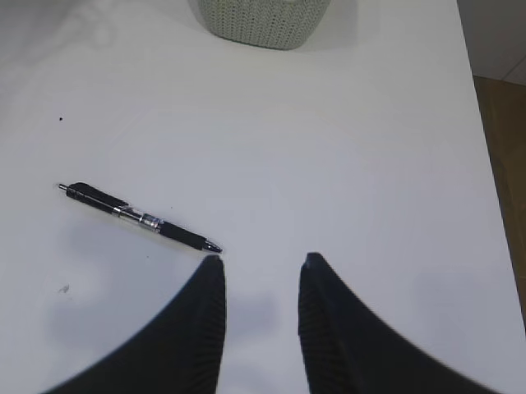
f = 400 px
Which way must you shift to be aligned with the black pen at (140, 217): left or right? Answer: left
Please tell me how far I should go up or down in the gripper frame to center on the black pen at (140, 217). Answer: 3.7 in down
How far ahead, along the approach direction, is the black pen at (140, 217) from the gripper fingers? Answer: 7.8 in
